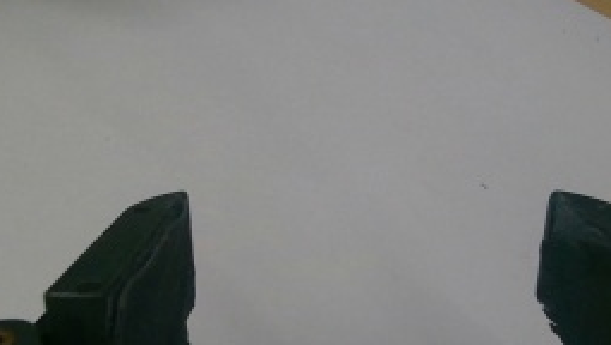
The surface at 384,37 and the surface at 315,144 are 11.2 centimeters apart.
Comparing how far the surface at 343,238 and the surface at 384,37 are from the camera, the farther is the surface at 384,37.
Checking the surface at 367,303 against the surface at 437,61, the one with less depth is the surface at 367,303.
In the depth comparison of the surface at 573,295 and the surface at 276,15, the closer one is the surface at 573,295.
The distance of the surface at 276,15 from the surface at 573,295 is about 26.9 centimeters.
The distance from the surface at 343,238 to the surface at 367,303 is 3.0 centimeters.
